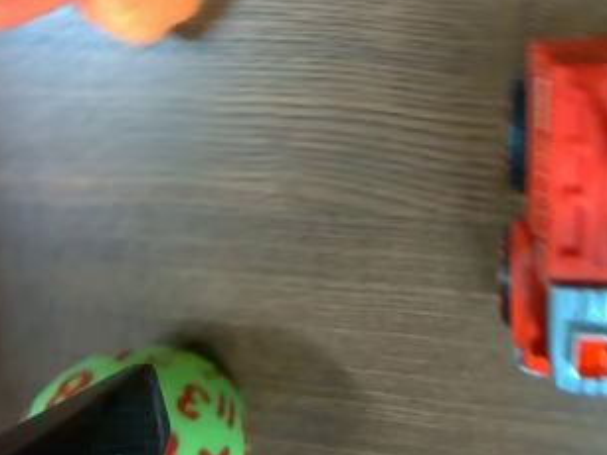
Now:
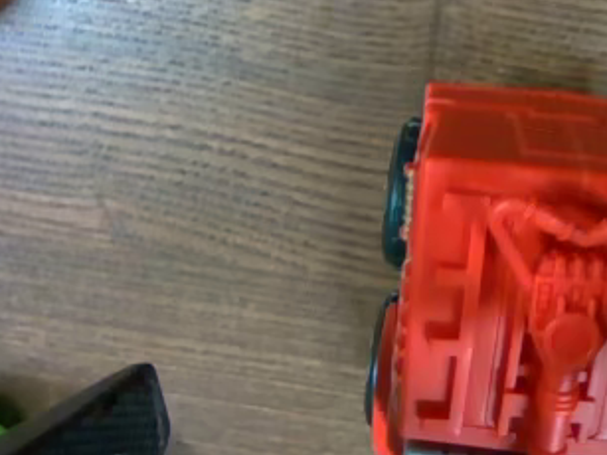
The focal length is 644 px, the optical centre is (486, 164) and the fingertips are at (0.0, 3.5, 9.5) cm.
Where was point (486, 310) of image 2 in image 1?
[601, 170]
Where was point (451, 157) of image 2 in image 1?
[568, 64]
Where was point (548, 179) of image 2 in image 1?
out of view
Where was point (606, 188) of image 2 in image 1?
out of view
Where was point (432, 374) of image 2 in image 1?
[567, 224]
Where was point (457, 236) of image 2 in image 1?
[577, 117]
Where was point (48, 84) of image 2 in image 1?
[238, 83]
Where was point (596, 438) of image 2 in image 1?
out of view
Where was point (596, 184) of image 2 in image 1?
out of view
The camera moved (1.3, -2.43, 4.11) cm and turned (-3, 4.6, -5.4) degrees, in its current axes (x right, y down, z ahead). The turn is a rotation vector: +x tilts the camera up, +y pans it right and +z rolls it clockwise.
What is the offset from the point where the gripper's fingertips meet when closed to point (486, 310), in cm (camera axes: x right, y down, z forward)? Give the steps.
In image 1: (601, 170)
Lens distortion: small
Without the rotation = (601, 170) rotated by (3, -4.6, 5.4) degrees = (549, 145)
Disparity in y = 145 - 310 = -165 px
Pixels from centre = 145 - 164 = -19 px
Depth = (focal length * move down - pixels from centre * move ahead) / disparity = (644 * (-2.43) - (-19) * 4.11) / (-165) = (-1564.92 - (-78.09)) / (-165) = -1486.83 / (-165) = 9.0 cm
Right of the camera = (x - centre x) * depth / focal length = (486 - 486) * 9.0 / 644 = 0.0 cm
Down from the camera = (y - centre y) * depth / focal length = (310 - 164) * 9.0 / 644 = 2.0 cm
Offset = (right, down, depth) - fingertips = (0.0, 2.0, 9.0) - (0.0, 3.5, 9.5) = (0.0, -1.5, -0.5) cm
Between the fingers? maybe
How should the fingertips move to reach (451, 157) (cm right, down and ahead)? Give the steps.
In image 1: (568, 64)
Lens distortion: small
Without the rotation = (568, 64) rotated by (3, -4.6, 5.4) degrees = (527, 36)
Disparity in y = 36 - 157 = -121 px
Pixels from centre = 36 - 164 = -128 px
Depth = (focal length * move down - pixels from centre * move ahead) / disparity = (644 * (-2.43) - (-128) * 4.11) / (-121) = (-1564.92 - (-526.08)) / (-121) = -1038.84 / (-121) = 8.6 cm
Right of the camera = (x - centre x) * depth / focal length = (451 - 486) * 8.6 / 644 = -0.5 cm
Down from the camera = (y - centre y) * depth / focal length = (157 - 164) * 8.6 / 644 = -0.1 cm
Offset = (right, down, depth) - fingertips = (-0.5, -0.1, 8.6) - (0.0, 3.5, 9.5) = (-0.5, -3.6, -0.9) cm
Between the fingers? no
